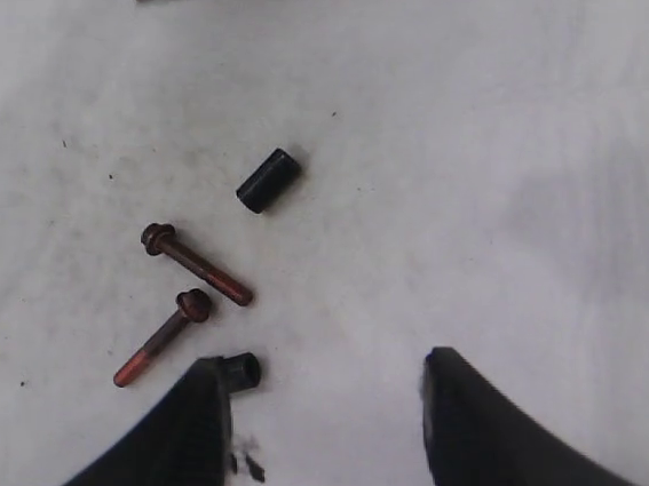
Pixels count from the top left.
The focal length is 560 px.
Estimate the distance from the camera to the loose black sleeve at (267, 180).
approx. 28.5 centimetres
Judging by depth only, is the spot at (421, 286) nearer to the viewer than the spot at (25, 146)?
yep
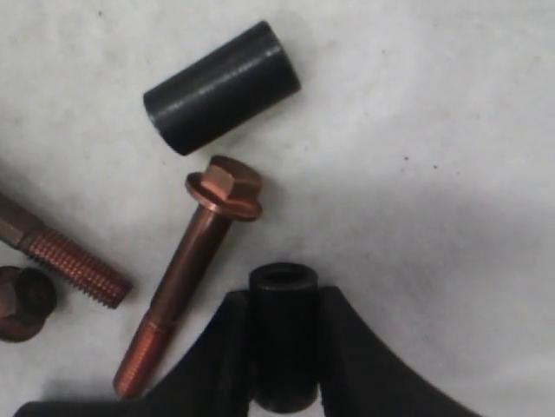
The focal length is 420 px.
Estimate the distance from the camera to the spot at (212, 29).
approx. 9.8 centimetres
